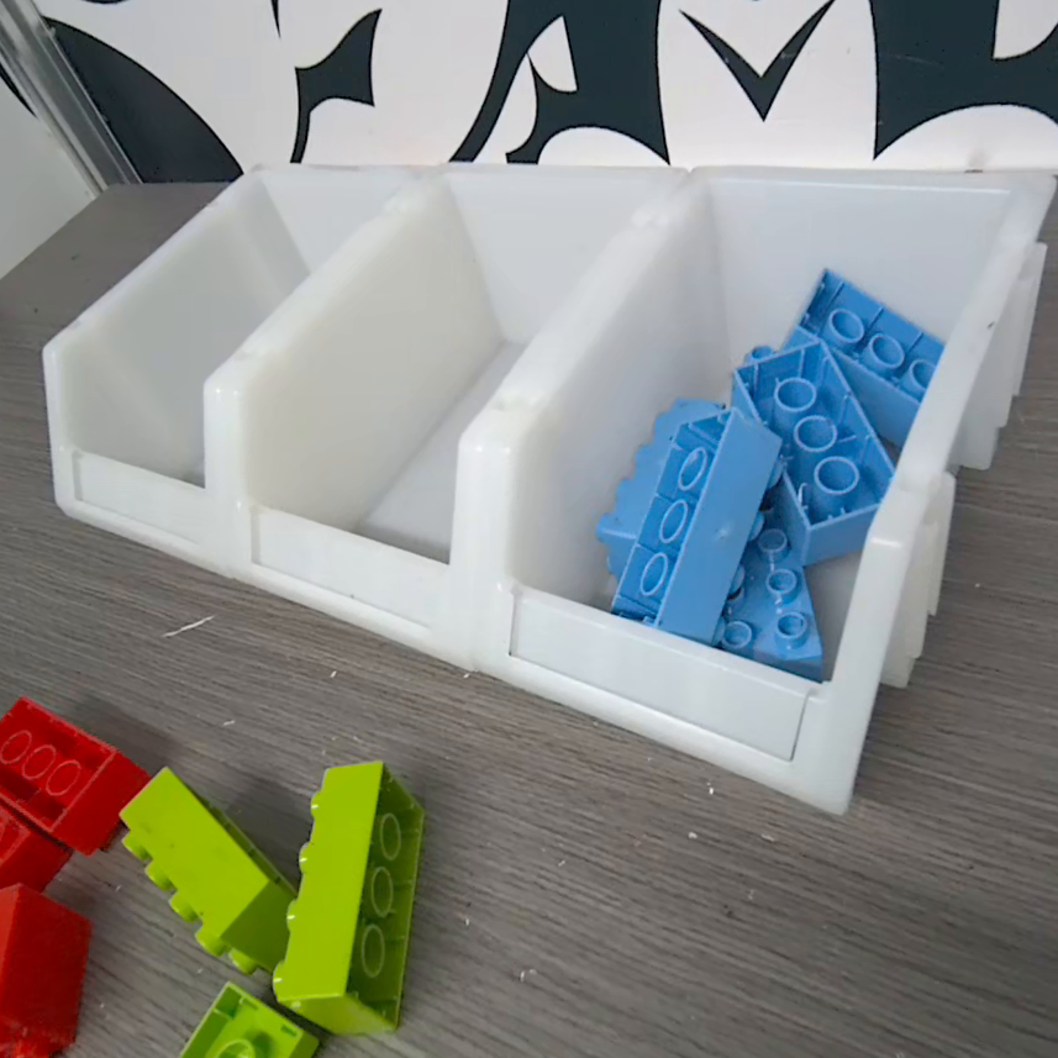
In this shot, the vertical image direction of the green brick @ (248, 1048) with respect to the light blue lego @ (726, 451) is down.
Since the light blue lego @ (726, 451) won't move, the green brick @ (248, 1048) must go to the right in the image to meet it.
